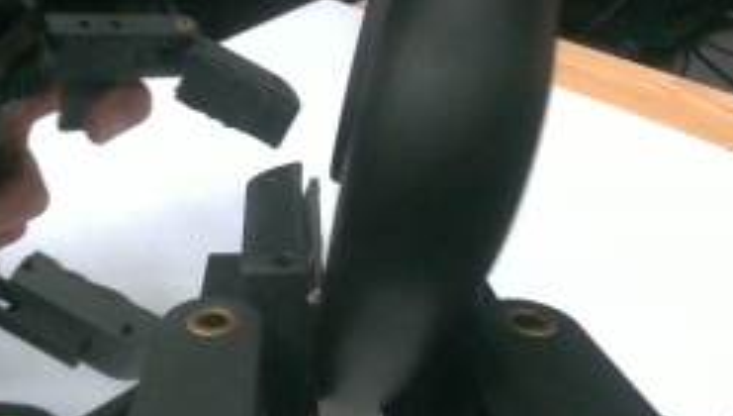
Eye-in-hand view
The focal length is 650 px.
the black phone case located at x=443, y=114 depth (from camera) - 5 cm.
closer one (the spot at x=51, y=52, the spot at x=345, y=325) - The spot at x=345, y=325.
more distant of the spot at x=185, y=242 / the spot at x=90, y=378 - The spot at x=185, y=242.
depth of the spot at x=529, y=393 - 7 cm.
camera-to-spot at x=621, y=176 distance - 42 cm.
the spot at x=19, y=102 depth - 18 cm.
